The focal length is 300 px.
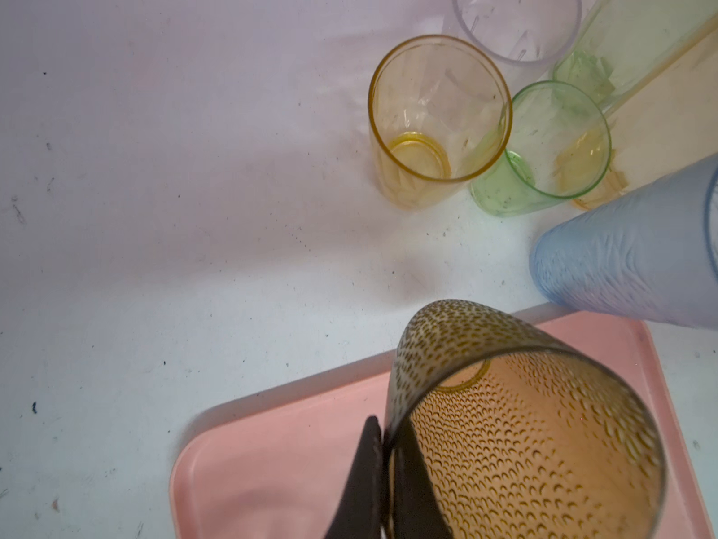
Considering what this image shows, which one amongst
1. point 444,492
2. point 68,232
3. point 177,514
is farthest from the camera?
point 68,232

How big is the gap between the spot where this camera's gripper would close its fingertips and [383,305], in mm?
149

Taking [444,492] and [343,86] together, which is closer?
[444,492]

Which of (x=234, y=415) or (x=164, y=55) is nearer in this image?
(x=234, y=415)

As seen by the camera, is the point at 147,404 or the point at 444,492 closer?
the point at 444,492

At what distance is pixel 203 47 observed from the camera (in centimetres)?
26.4

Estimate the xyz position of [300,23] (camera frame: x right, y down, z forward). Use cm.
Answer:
(-5.0, -20.3, 26.7)

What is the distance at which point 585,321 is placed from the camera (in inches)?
9.44

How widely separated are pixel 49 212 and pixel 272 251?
0.547 feet

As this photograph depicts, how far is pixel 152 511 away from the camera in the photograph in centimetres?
22.7

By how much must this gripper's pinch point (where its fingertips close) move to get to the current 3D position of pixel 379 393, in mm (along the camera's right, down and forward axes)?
(8, 40, 137)

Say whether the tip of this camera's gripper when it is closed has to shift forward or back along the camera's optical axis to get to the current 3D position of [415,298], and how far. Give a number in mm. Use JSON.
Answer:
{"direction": "forward", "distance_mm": 148}

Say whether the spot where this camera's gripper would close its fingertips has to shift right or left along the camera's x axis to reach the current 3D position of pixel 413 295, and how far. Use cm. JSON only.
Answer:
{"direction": "right", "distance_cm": 3.7}

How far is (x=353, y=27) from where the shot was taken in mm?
268

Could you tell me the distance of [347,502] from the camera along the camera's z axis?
0.064m

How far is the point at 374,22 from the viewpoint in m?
0.269

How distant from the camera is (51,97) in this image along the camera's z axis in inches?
10.14

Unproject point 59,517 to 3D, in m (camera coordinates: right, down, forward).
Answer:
(-0.203, 0.158, 0.227)

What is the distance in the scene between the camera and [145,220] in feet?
0.815

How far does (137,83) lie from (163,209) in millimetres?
102

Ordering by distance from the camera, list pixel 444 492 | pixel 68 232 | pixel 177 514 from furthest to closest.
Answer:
pixel 68 232 > pixel 177 514 > pixel 444 492

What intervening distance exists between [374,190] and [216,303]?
150 millimetres

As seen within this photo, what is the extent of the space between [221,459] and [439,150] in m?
0.281

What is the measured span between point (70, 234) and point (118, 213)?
3.6 centimetres

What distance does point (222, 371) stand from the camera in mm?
237

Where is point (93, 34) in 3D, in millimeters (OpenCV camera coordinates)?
(-216, -180, 264)

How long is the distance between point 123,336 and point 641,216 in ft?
1.112
